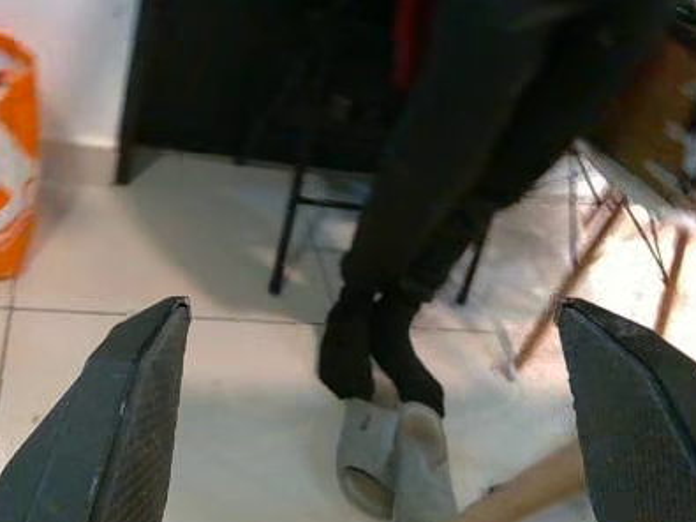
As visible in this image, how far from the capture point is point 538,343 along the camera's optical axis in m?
1.232

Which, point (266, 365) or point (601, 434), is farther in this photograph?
point (266, 365)

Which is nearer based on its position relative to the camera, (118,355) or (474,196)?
(118,355)

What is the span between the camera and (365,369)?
1109 mm

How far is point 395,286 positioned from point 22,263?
1.893 ft

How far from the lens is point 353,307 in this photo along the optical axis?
44.70 inches

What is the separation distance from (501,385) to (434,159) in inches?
18.90

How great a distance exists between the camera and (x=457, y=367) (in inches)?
48.11

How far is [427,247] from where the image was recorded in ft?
3.569

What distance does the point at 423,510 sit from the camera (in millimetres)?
938

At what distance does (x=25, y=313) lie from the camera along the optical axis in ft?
3.355

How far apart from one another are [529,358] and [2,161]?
0.885m

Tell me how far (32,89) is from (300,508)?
68.6 centimetres

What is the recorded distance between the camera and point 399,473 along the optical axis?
0.970 m

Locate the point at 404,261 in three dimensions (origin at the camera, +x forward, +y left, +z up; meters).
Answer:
(1.038, -0.080, 0.000)

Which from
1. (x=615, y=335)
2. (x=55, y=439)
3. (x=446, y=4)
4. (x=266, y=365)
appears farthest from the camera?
(x=266, y=365)

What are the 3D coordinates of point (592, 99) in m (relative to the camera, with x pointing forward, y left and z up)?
(0.939, -0.315, 0.209)
